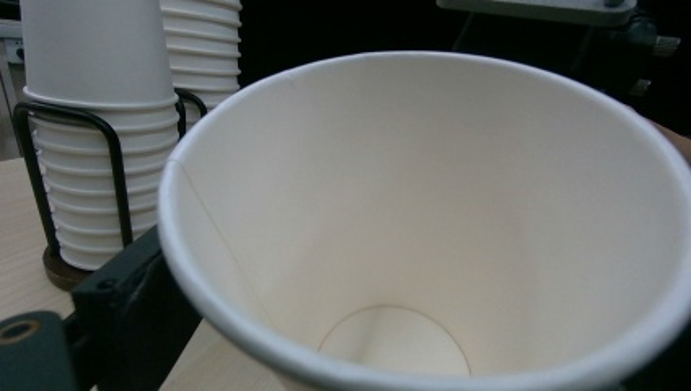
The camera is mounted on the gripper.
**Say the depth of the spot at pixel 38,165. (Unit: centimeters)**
I'd estimate 23.5 cm.

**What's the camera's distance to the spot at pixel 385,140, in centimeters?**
About 9.9 cm.

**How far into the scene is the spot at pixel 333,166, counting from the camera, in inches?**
About 3.9 in.

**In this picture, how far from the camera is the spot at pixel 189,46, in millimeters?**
The spot at pixel 189,46 sits about 279 mm away.

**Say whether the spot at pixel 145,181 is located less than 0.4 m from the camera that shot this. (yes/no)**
yes

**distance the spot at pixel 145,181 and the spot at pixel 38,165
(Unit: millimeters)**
Looks like 70 mm.

